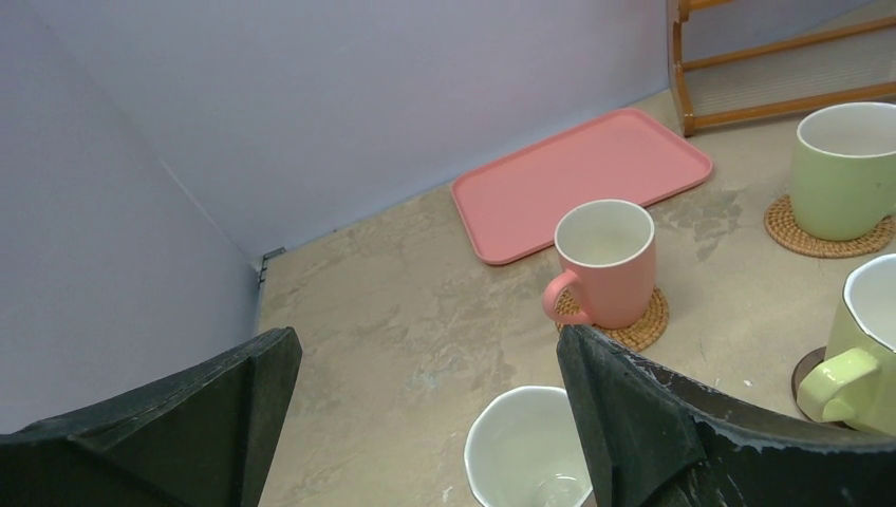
**How big is the sideways gap from the hand to the pale yellow cup at (854, 406), and which way? Roughly is fine.**
26cm to the right.

**What forward distance along the tool axis separates the fingertips from the pale yellow cup at (854, 406)? Roughly is fine.**
4cm.

